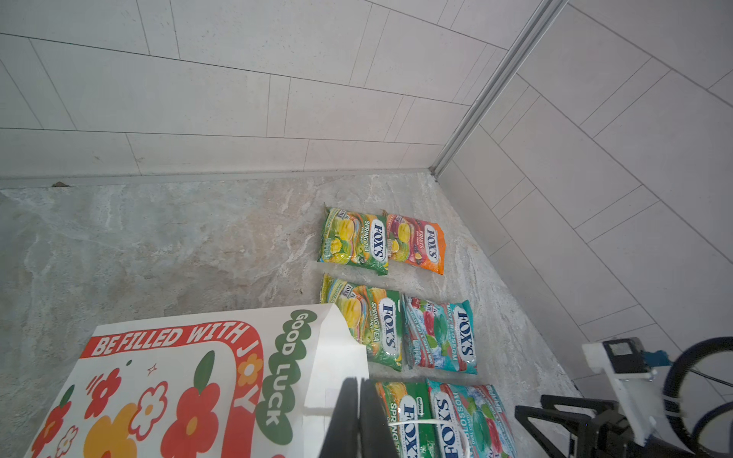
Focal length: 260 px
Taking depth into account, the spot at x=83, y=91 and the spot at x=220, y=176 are 216 mm apart.
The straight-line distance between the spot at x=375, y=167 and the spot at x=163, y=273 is 563 mm.
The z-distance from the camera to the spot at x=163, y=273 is 404 mm.
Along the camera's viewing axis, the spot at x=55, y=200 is 408 mm out.
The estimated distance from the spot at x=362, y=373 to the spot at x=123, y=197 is 527 mm.
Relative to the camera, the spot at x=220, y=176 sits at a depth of 540 mm.
